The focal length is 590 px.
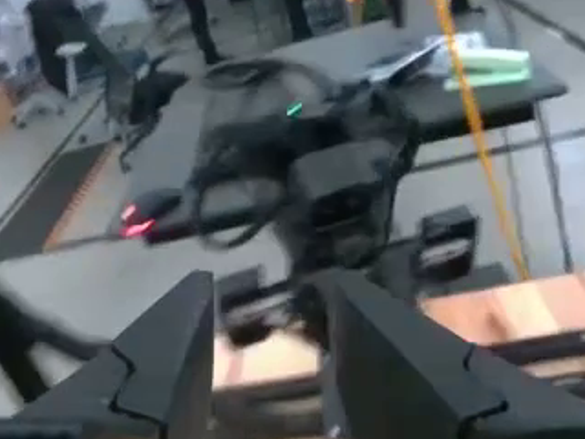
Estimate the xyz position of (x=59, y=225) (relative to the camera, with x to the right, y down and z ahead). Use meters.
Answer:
(-1.342, 0.038, 3.265)

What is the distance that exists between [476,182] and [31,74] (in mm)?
4114

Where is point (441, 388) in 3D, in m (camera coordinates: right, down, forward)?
(0.017, 0.019, 0.070)

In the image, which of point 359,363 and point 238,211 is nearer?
point 359,363

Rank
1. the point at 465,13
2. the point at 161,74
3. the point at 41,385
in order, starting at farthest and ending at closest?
the point at 161,74
the point at 465,13
the point at 41,385

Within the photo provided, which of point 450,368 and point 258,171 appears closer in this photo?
point 450,368

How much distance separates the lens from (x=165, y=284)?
2523mm

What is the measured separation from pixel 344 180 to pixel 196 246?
240.5 cm

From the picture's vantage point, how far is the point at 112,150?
13.290 feet

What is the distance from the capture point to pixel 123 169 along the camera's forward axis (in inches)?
146.68

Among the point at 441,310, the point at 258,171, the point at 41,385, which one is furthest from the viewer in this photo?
the point at 441,310

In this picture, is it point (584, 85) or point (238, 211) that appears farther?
point (584, 85)

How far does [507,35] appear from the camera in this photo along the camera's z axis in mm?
1021

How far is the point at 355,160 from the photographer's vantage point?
37.8 centimetres

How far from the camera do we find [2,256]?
310.7cm

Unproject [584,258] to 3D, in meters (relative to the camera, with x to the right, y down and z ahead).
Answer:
(0.972, 0.129, 2.107)

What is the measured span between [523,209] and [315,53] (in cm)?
141.4

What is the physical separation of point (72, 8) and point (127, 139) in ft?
3.600

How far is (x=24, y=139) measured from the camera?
15.842ft

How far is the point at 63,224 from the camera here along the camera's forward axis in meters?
3.274

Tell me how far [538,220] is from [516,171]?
38.0 centimetres

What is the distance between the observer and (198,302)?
8.9 cm

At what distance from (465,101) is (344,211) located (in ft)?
1.957
